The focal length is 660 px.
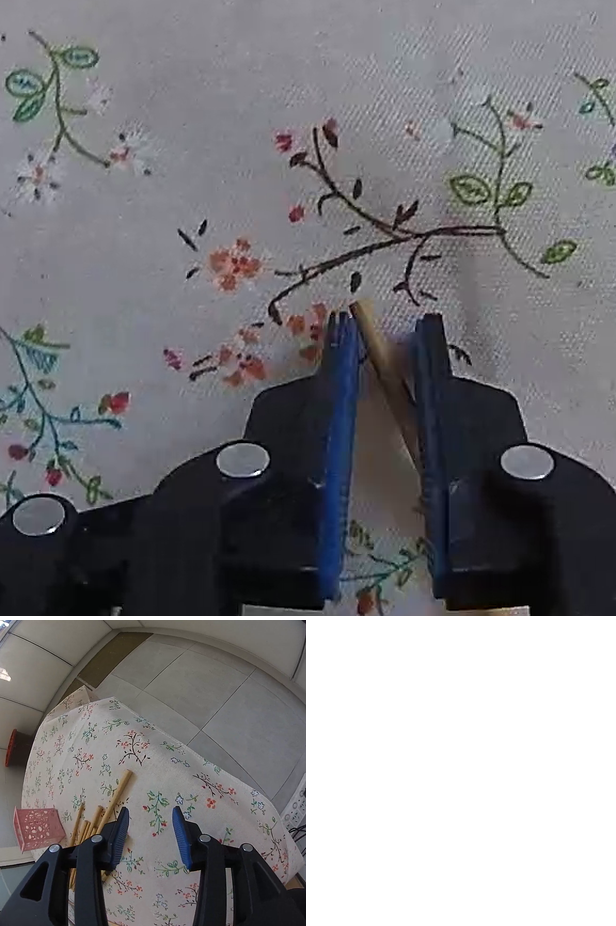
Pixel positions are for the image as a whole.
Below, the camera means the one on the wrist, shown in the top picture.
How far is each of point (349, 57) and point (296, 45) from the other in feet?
0.037

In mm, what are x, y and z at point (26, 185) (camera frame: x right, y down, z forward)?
(-61, -24, 132)

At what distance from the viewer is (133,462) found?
0.134m

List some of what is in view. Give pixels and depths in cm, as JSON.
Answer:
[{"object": "single wooden chopstick", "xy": [386, 376], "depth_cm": 12.8}, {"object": "floral tablecloth", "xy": [392, 12], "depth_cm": 12.4}]

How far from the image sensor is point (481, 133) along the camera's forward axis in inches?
4.88

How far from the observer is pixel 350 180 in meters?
0.127

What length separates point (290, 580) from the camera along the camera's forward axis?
73 millimetres

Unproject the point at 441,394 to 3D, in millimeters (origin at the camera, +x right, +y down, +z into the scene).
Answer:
(20, 14, 100)

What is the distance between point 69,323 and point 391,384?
0.067 m

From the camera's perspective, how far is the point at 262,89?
127mm

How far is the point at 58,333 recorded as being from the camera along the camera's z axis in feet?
0.437

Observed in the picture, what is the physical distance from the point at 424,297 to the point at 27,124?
0.301 feet

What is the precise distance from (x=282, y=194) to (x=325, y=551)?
0.074 m

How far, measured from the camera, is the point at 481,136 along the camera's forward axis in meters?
0.124

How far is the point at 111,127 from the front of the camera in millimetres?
130
